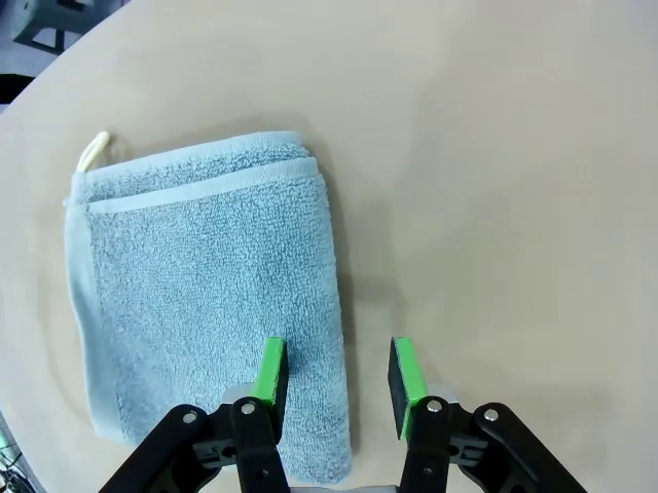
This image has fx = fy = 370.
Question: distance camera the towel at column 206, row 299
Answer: Approx. 0.160 m.

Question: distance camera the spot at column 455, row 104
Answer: Approx. 0.136 m.

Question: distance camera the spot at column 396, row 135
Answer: Approx. 0.146 m.

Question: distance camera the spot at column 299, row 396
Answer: Approx. 0.152 m.

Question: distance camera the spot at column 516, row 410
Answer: Approx. 0.154 m.

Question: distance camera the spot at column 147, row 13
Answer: Approx. 0.171 m.

